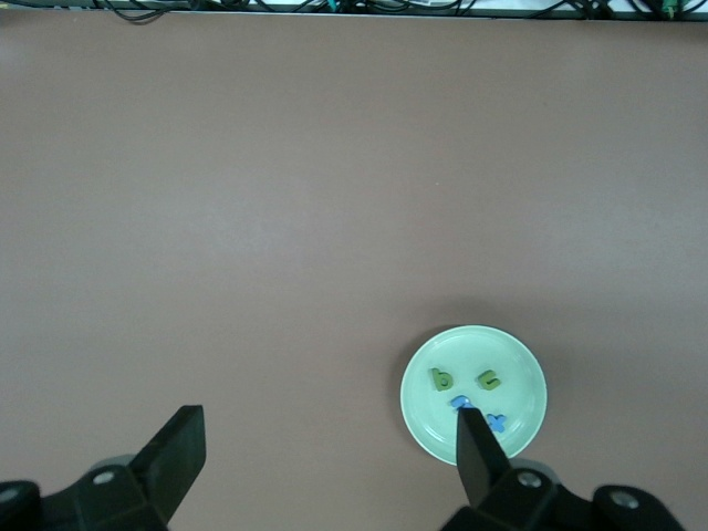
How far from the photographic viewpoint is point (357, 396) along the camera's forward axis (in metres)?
0.626

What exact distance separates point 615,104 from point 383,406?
0.545 m

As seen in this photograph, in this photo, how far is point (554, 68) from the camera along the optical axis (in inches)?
23.84

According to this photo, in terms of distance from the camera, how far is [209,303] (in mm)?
632

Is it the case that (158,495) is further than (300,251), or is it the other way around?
(300,251)

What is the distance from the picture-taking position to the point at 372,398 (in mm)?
625

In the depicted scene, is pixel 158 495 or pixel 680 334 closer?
pixel 158 495

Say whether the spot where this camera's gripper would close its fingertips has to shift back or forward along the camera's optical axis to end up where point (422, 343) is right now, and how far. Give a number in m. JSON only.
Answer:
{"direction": "forward", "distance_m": 0.456}

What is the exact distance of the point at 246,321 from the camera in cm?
63.0

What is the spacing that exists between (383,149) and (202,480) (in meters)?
0.558

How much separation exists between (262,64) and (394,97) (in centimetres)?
19.8

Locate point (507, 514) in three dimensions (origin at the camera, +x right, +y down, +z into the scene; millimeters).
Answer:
(31, 51, 89)

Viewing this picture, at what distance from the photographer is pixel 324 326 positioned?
626 mm

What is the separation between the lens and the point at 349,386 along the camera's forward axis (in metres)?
0.626

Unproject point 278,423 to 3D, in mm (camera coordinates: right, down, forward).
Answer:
(-117, 226, 632)

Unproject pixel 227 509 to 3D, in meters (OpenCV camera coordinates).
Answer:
(-0.195, 0.359, 0.638)

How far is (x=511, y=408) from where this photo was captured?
2.004ft

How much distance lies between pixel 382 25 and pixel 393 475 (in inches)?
25.71

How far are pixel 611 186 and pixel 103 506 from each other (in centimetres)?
68.3

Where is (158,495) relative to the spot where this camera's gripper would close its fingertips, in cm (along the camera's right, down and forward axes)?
(-4.4, 0.0, -4.8)

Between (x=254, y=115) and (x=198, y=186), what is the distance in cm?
13.3

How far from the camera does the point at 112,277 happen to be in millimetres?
637

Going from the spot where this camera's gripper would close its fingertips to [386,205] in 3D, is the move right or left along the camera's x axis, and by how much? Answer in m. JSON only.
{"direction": "right", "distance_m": 0.052}

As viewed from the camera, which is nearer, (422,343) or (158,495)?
(158,495)

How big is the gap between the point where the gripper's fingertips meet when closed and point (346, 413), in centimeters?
48.6
